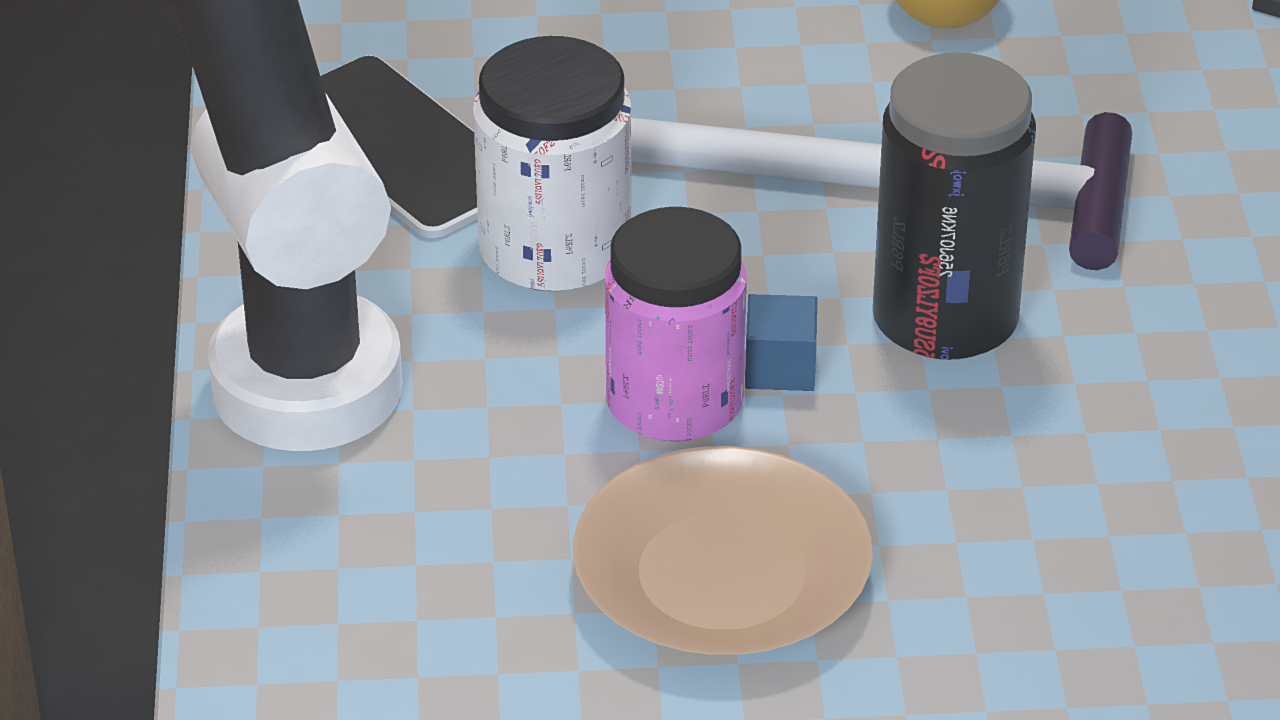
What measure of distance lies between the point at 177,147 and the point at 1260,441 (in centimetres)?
178.6

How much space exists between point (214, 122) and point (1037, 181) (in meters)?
0.495

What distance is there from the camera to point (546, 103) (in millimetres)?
1893

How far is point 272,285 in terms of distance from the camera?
181.6cm

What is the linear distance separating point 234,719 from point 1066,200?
1.894ft

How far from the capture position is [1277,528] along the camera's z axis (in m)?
1.821

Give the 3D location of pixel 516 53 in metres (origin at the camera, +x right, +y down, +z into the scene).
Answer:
(-0.066, -0.165, 1.927)

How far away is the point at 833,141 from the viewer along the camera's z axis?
2.022m

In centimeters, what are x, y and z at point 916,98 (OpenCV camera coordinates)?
(14.2, -13.4, 184.0)

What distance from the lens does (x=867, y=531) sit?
1791mm

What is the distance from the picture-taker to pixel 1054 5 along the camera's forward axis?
216.4 cm

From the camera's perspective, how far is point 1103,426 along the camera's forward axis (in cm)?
187.9

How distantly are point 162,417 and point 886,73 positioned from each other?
121.9cm

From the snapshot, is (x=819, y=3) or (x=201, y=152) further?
(x=819, y=3)

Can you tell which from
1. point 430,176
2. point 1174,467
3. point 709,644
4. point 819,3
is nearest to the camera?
point 709,644

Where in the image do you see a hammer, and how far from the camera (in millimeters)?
(860, 167), 2014 millimeters

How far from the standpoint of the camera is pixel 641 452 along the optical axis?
6.117ft

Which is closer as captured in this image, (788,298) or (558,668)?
(558,668)

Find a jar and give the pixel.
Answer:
(675, 324)
